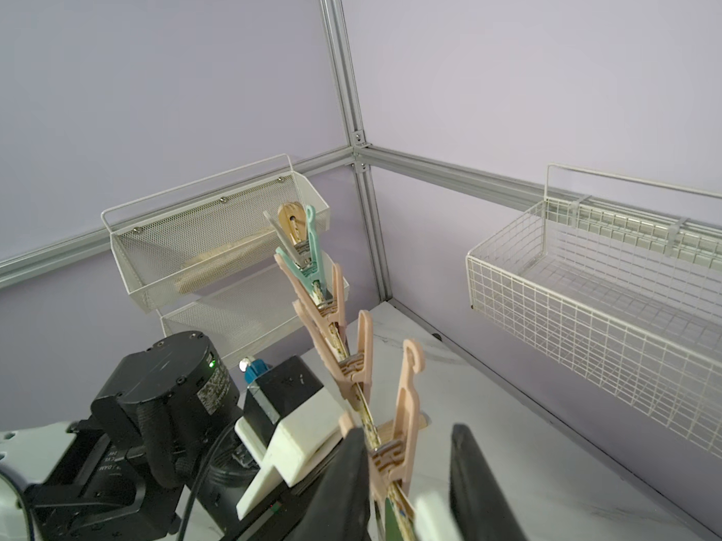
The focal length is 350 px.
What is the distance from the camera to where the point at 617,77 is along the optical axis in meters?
0.309

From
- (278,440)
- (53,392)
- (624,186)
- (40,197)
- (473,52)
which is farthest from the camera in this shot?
(53,392)

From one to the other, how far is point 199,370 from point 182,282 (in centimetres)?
38.7

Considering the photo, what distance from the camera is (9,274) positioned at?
58.1 centimetres

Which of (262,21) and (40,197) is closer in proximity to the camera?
(40,197)

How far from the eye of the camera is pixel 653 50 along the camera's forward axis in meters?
0.277

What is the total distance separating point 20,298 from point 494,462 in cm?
78.2

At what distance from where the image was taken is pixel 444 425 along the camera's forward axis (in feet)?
2.099

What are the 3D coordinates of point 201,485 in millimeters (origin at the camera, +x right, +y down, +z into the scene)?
(-103, 132, 255)

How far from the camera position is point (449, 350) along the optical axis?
2.546ft

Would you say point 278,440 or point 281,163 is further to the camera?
point 281,163

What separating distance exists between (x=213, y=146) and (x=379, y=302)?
1.853 feet

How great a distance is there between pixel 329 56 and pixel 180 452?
695 millimetres

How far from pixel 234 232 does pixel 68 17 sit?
35.7 centimetres

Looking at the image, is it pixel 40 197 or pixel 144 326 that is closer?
pixel 40 197

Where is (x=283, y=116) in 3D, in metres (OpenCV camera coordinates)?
(-0.150, -0.288, 0.701)

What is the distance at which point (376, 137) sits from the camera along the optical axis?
735 mm

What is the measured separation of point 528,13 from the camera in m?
0.358

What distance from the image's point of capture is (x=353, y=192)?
2.774 feet

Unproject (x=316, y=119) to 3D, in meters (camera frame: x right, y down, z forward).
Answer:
(-0.089, -0.300, 0.737)

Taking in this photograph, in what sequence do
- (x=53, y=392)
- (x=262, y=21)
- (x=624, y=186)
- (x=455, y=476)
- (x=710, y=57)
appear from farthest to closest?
(x=53, y=392) > (x=262, y=21) > (x=624, y=186) > (x=710, y=57) > (x=455, y=476)

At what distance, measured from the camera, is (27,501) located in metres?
0.261

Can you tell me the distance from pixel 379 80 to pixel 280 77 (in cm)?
19.0
